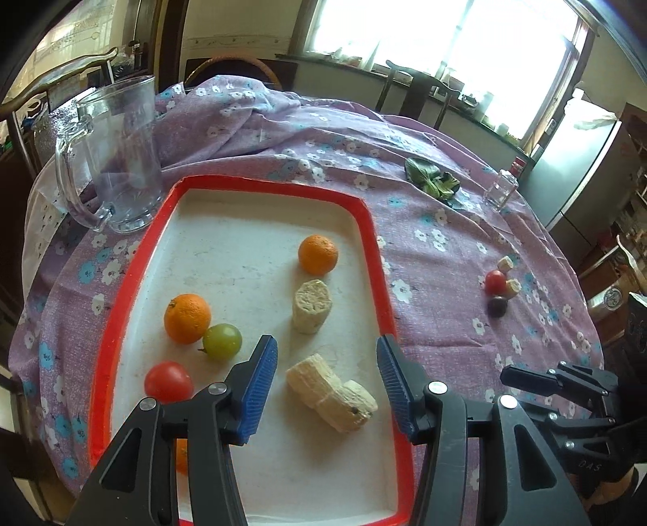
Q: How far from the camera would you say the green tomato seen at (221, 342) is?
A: around 14.8 centimeters
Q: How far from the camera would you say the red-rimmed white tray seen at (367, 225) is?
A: around 25.2 centimeters
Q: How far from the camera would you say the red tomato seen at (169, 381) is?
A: around 11.9 centimeters
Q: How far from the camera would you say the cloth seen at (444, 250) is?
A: around 30.6 centimeters
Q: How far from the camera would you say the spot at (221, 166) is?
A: around 26.3 centimeters
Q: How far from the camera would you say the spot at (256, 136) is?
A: around 32.0 centimeters
